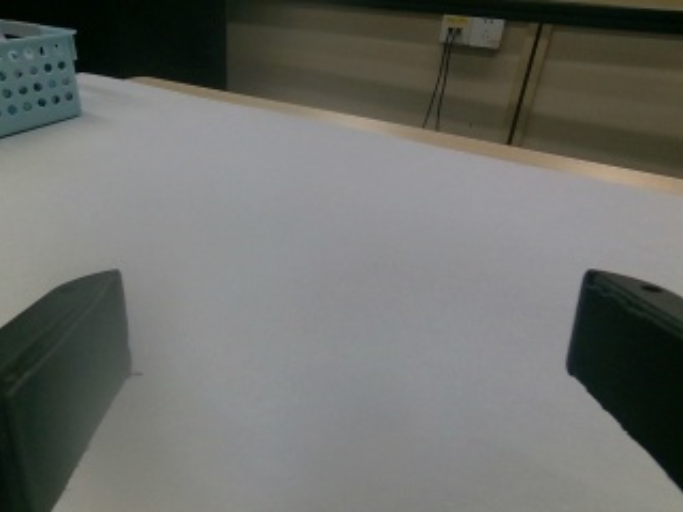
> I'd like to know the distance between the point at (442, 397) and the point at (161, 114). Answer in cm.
43.3 cm
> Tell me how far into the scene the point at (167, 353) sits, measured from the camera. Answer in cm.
20.7 cm
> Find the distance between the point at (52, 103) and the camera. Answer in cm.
44.2 cm
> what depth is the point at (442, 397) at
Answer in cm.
19.9 cm
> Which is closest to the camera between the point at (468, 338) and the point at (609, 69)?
the point at (468, 338)
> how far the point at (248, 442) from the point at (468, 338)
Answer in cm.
11.7 cm
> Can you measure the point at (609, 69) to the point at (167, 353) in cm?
145.6 cm
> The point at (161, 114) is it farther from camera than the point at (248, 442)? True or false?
true
